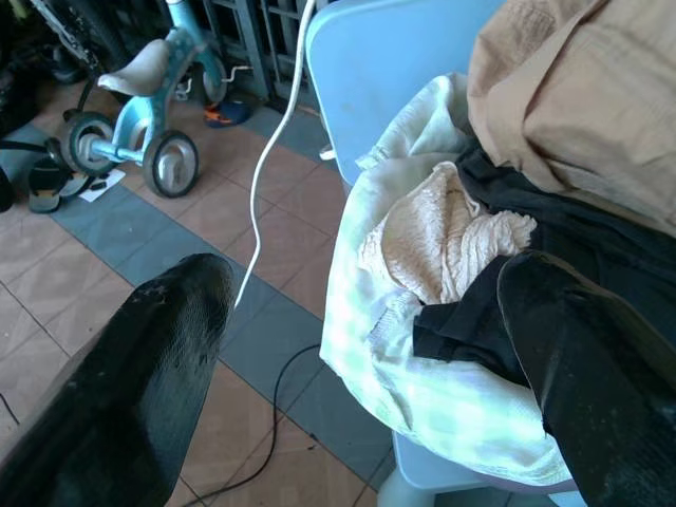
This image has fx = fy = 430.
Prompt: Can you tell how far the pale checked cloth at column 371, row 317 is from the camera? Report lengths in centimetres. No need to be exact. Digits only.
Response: 23

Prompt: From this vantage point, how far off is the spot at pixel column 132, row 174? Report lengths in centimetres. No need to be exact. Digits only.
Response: 111

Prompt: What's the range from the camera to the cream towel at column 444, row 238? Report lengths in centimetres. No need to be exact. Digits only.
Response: 24

